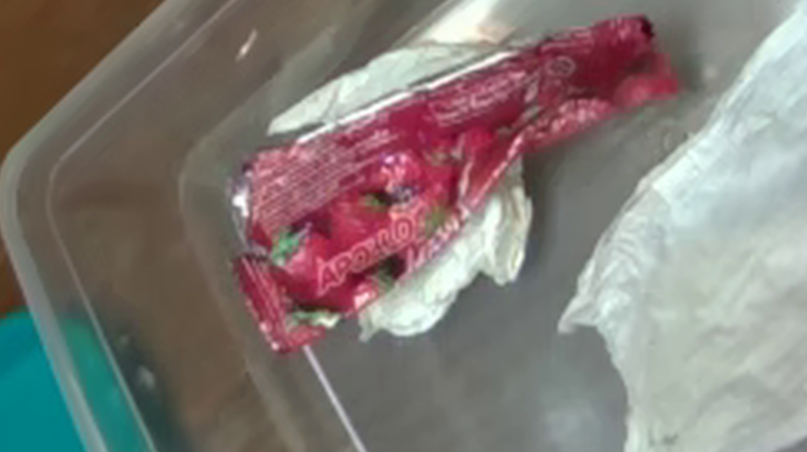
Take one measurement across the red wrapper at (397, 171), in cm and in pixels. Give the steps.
Physical span ~ 13.3 cm
Opposite edges: (238, 278), (628, 18)
Span in pixels = sqrt((628 - 238)**2 + (278 - 18)**2) = 469 px
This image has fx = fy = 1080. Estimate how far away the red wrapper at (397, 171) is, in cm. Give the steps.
Depth = focal length * physical span / span in pixels = 1080 * 13.3 / 469 = 30.6 cm
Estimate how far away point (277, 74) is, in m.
0.378
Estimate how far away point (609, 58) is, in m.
0.296
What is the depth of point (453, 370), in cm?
34.4
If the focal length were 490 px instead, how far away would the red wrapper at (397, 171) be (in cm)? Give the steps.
Depth = focal length * physical span / span in pixels = 490 * 13.3 / 469 = 13.9 cm
